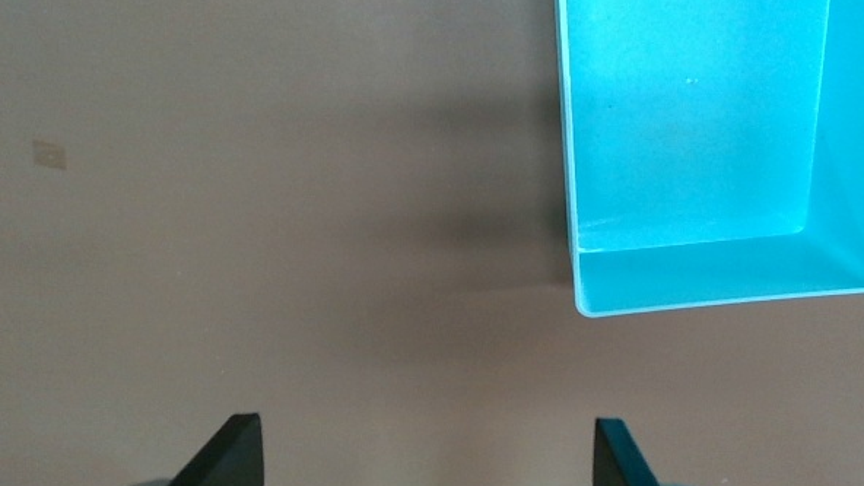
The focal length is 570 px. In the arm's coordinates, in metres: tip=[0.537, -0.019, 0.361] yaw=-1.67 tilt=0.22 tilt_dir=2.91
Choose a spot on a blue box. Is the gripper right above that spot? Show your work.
Blue box: at (860, 94)
Where the gripper would land: (465, 159)
Error right in the image: about 0.312 m
Error up in the image: about 0.060 m
Image right, in the arm's axes = (cos(yaw), sin(yaw)) = (cos(-1.67), sin(-1.67)) = (-0.099, -0.995)
Image up, in the arm's axes = (-sin(yaw), cos(yaw)) = (0.995, -0.099)
Move = error right * image right + error up * image up = 0.312 * (-0.099, -0.995) + 0.060 * (0.995, -0.099) = (0.029, -0.316) m
Target = tip + move = (0.537, -0.019) + (0.029, -0.316) = (0.566, -0.335) m
Distance to move = sqrt(0.029^2 + (-0.316)^2) = 0.317 m
Lined up (within 0.02 m)? 0.317 >= 0.02, so no
